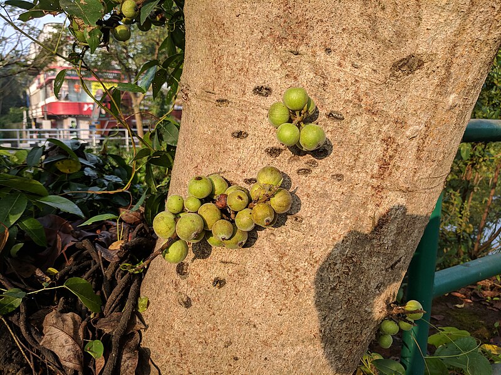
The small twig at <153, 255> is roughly 0.3 inches across.
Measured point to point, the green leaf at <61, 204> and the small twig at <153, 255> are 8.6 inches apart.
